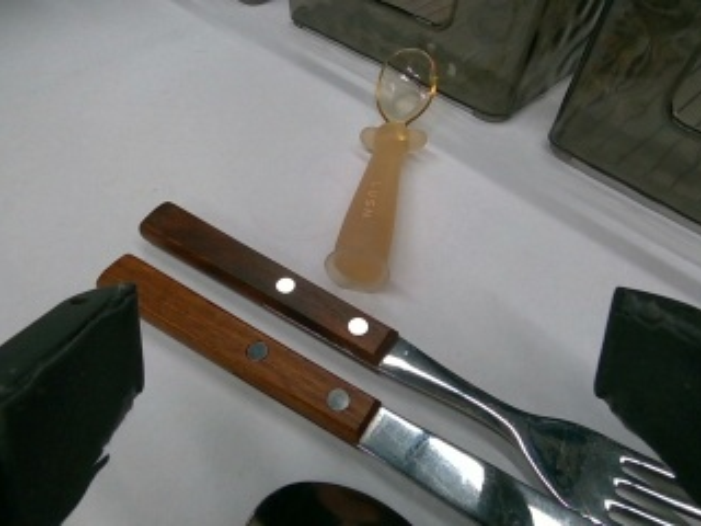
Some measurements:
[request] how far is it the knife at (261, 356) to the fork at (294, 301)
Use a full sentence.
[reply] The estimated distance from the fork at (294, 301) to the knife at (261, 356) is 21 millimeters.
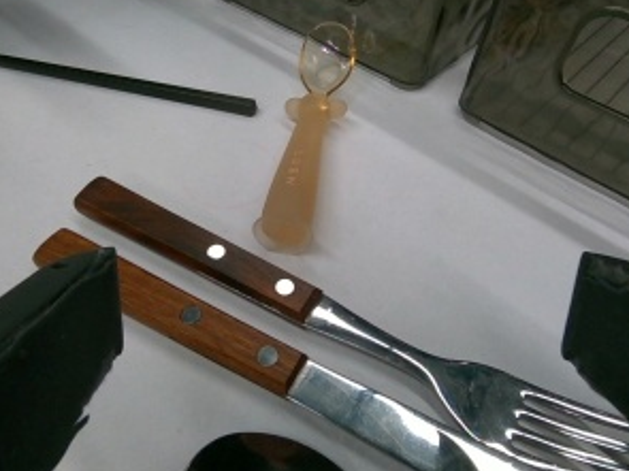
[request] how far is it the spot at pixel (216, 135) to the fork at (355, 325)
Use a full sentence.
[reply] The estimated distance from the fork at (355, 325) to the spot at pixel (216, 135) is 108 millimeters.
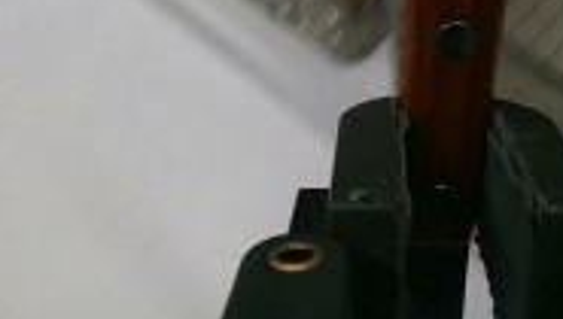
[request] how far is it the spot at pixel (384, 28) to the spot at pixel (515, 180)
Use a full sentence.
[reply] The estimated distance from the spot at pixel (515, 180) to the spot at pixel (384, 28) is 204 millimeters.
